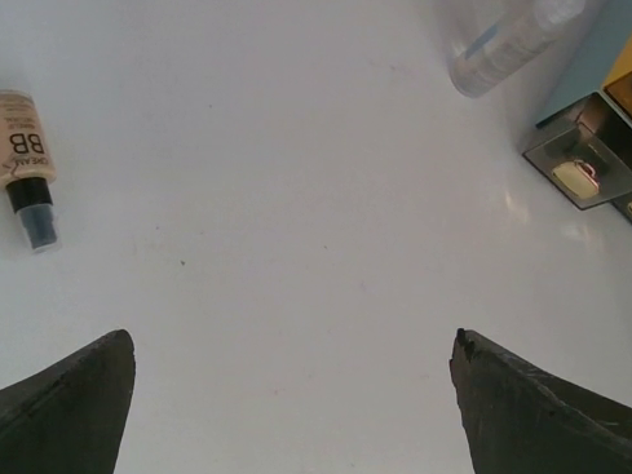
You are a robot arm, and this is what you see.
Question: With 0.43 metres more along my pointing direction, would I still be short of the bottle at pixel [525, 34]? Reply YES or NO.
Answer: NO.

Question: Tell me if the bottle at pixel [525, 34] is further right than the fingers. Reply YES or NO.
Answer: YES.

